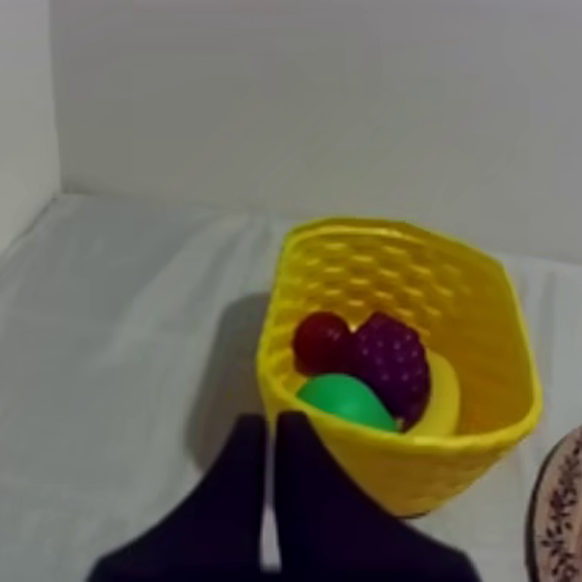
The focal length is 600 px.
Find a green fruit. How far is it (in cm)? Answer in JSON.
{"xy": [335, 392], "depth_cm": 41.6}
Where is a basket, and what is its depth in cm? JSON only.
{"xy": [362, 265], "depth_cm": 53.8}
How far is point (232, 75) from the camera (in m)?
0.639
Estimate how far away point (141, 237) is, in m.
0.672
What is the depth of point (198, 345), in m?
0.535
